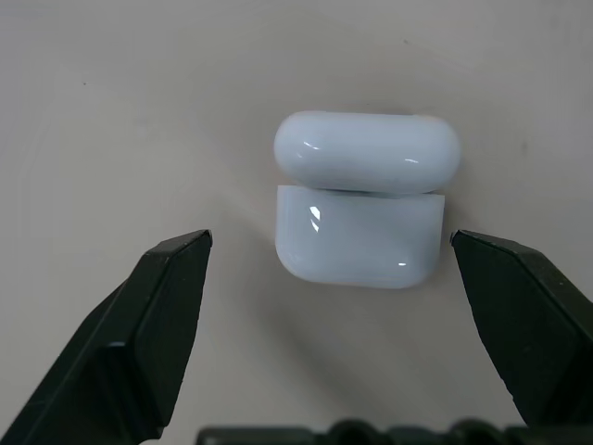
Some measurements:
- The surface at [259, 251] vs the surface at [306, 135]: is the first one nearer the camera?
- No.
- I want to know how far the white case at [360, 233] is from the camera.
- 100 millimeters.
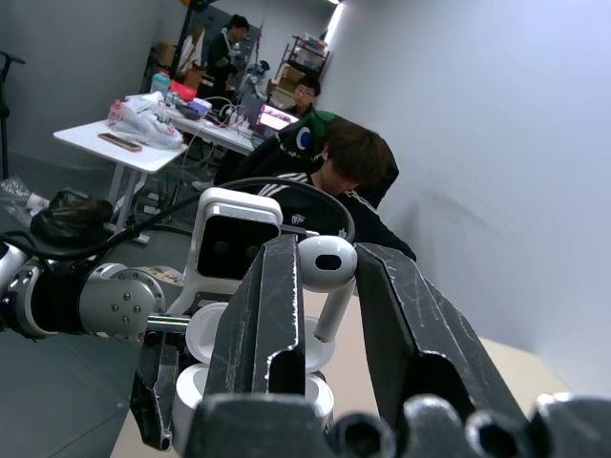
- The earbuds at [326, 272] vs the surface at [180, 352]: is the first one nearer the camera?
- Yes.
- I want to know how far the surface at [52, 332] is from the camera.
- 292 millimeters.
